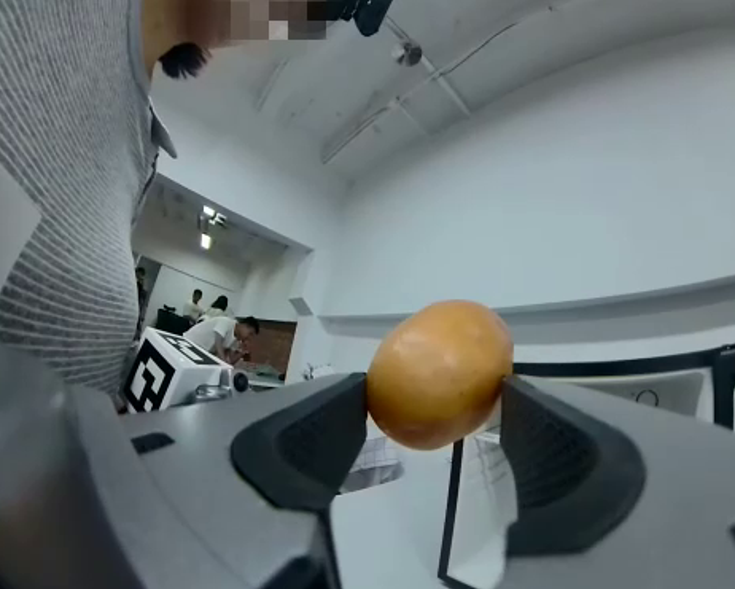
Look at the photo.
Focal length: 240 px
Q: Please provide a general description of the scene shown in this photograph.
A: The photograph shows an indoor space with white walls and a white ceiling, viewed from a gripper that holds a rounded orange object between its dark jaws. A person in a grey striped garment stands close to the camera on the left. Other people are visible in the background through an opening, near a white cube bearing black patterned markers.
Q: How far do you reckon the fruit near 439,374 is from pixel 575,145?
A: About 162.7 cm, straight-line.
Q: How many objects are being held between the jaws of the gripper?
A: One object is being held between the jaws.
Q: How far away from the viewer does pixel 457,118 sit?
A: About 187.6 cm.
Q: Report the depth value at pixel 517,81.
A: It's about 128.0 cm away.
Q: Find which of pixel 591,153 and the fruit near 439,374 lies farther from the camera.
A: The more distant is pixel 591,153.
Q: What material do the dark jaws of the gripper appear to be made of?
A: The dark jaws appear to be made of plastic or rubber.
